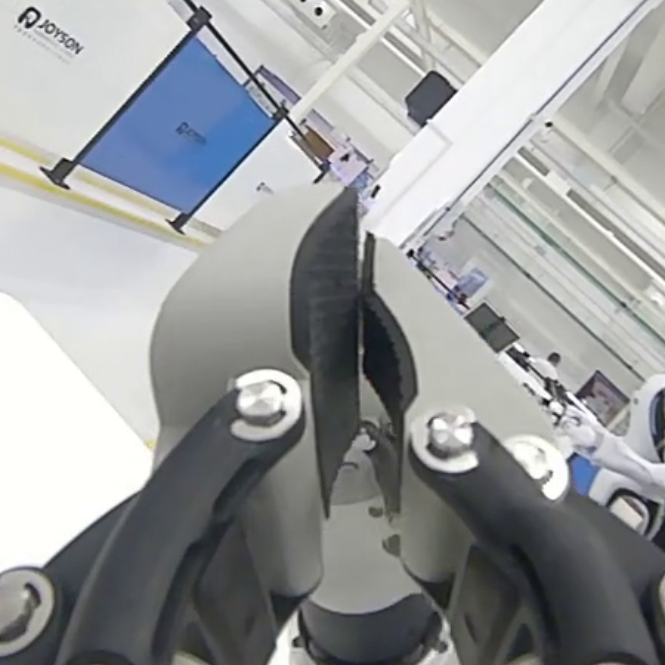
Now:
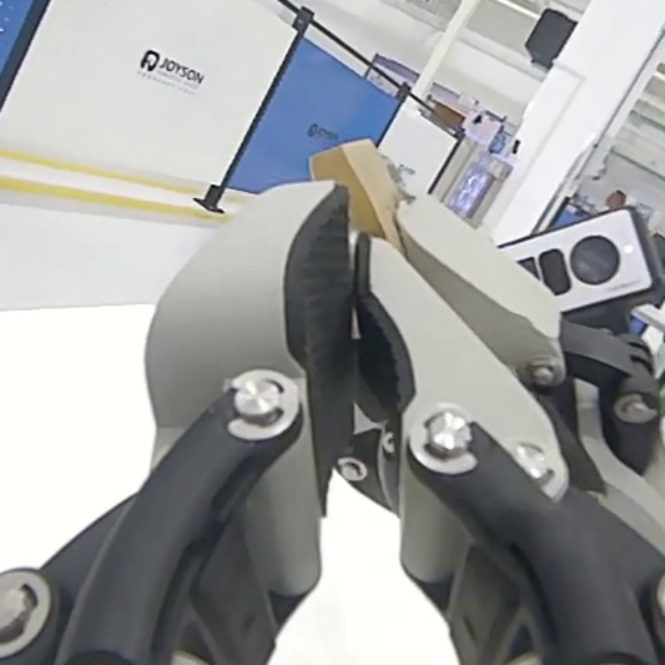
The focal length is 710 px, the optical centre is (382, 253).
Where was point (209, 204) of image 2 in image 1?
[55, 177]
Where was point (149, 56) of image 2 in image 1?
[30, 13]
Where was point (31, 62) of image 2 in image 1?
out of view
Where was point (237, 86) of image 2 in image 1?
[114, 65]
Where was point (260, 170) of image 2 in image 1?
[119, 155]
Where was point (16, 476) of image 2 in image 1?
out of view
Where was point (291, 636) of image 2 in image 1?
hidden
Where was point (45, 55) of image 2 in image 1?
out of view
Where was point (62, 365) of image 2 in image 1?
out of view
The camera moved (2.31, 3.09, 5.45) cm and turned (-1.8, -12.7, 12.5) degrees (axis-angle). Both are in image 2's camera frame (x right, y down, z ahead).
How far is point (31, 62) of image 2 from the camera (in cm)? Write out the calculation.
Match in image 1: out of view, so can't triangulate
Depth by eye ≈ 252.2 cm
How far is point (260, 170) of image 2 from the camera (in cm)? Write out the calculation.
Match in image 1: (119, 155)
Lens distortion: small
With the camera's turn undone = (119, 155) rotated by (1.8, 12.7, -12.5) degrees = (269, 178)
Parallax in x = 269 - 260 = 9 px, too small to triangulate
Depth by eye ≈ 408.5 cm
